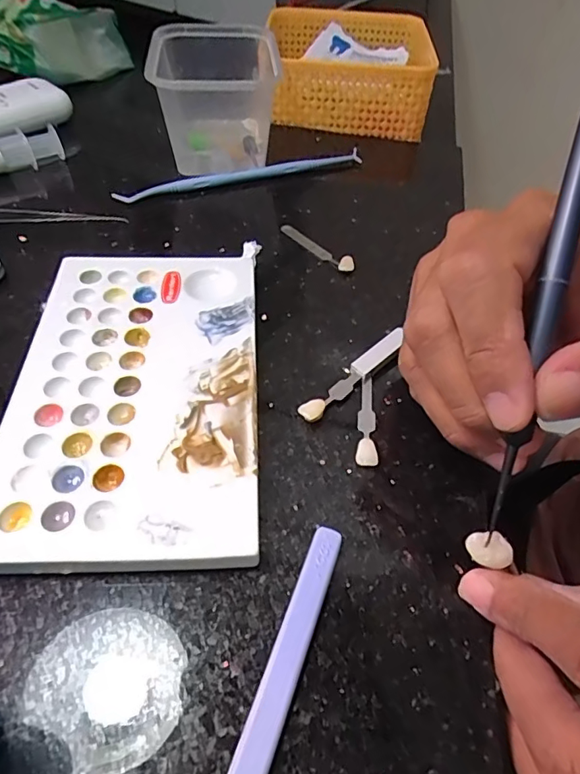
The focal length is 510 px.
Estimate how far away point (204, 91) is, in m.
0.308
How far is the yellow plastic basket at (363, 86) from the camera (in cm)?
40.8
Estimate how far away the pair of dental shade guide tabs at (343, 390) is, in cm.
21.1
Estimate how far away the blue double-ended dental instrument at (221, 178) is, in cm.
32.5
